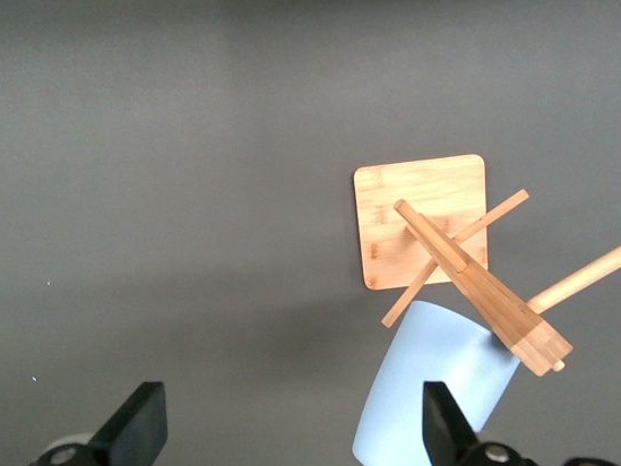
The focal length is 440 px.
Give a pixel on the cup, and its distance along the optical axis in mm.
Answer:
[404, 389], 263 mm

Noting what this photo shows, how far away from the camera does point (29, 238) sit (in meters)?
0.585

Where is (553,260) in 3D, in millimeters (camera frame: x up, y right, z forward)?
(-37, 321, 570)

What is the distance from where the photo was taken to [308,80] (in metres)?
0.533

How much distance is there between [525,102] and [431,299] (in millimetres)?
273

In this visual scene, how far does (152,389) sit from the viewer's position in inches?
5.57

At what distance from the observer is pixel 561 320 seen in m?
0.586

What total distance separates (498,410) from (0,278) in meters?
0.720

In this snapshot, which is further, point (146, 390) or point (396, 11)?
point (396, 11)

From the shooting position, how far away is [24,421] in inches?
25.27

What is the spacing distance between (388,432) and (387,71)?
41.6 cm

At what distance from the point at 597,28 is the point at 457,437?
1.893 ft

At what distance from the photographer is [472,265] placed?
0.336m

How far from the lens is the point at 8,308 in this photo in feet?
1.989

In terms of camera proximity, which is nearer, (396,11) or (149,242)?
(396,11)

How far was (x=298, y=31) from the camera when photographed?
0.522m

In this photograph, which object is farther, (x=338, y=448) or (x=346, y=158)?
(x=338, y=448)

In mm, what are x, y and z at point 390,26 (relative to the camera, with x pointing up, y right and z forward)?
(243, 95, 518)
